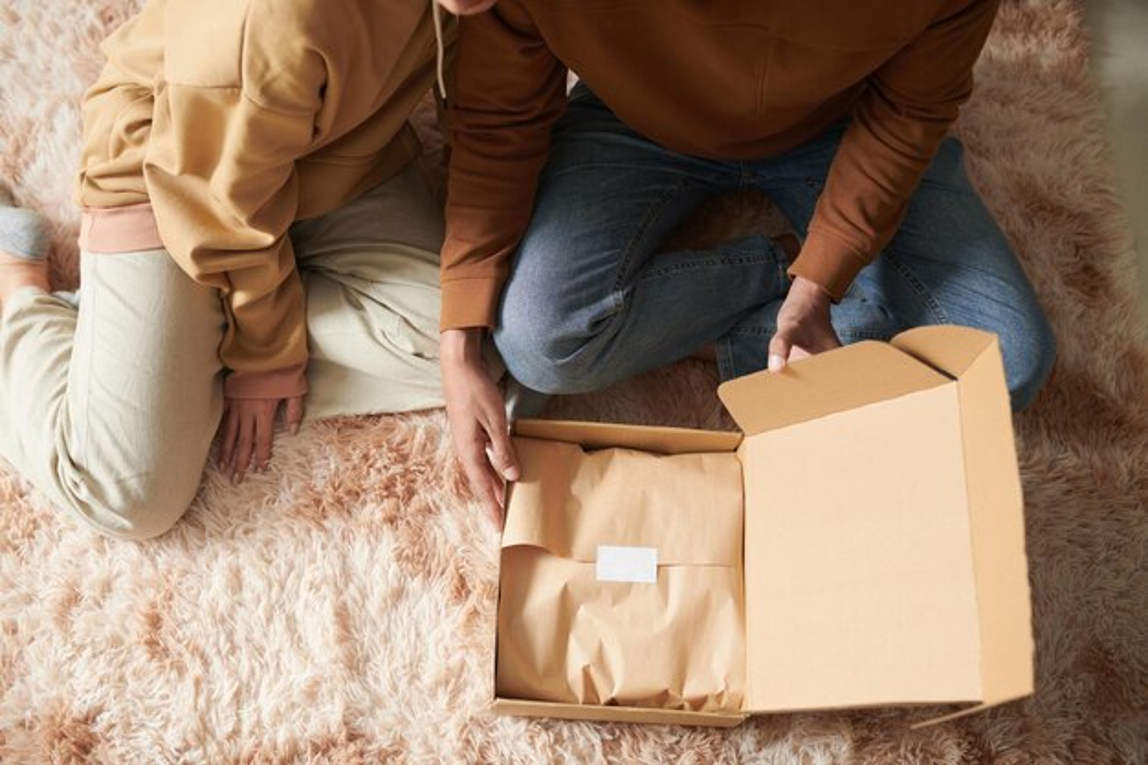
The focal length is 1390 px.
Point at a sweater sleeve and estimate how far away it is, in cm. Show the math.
Pixel: (241, 204)
Opposite edges: (241, 61), (266, 395)
Size in the image = sqrt((266 - 241)**2 + (395 - 61)**2) = 335 px
True size ~ 32.3 cm
Distance = focal length * true size / size in the image = 1390 * 32.3 / 335 = 134.0 cm
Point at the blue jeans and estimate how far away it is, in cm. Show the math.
Pixel: (741, 283)
Opposite edges: (516, 255), (1027, 283)
Size in the image = sqrt((1027 - 516)**2 + (283 - 255)**2) = 512 px
True size ~ 55.3 cm
Distance = focal length * true size / size in the image = 1390 * 55.3 / 512 = 150.1 cm
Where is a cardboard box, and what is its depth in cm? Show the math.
Pixel: (842, 532)
Opposite edges: (501, 584), (1022, 503)
Size in the image = sqrt((1022 - 501)**2 + (584 - 503)**2) = 527 px
True size ~ 49.5 cm
Distance = focal length * true size / size in the image = 1390 * 49.5 / 527 = 130.6 cm
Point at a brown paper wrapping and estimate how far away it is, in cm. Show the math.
Pixel: (617, 615)
Opposite edges: (602, 450), (642, 705)
Size in the image = sqrt((642 - 602)**2 + (705 - 450)**2) = 258 px
True size ~ 26.2 cm
Distance = focal length * true size / size in the image = 1390 * 26.2 / 258 = 141.2 cm
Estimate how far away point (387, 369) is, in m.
1.552
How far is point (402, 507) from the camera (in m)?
1.562
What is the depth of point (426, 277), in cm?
152.8
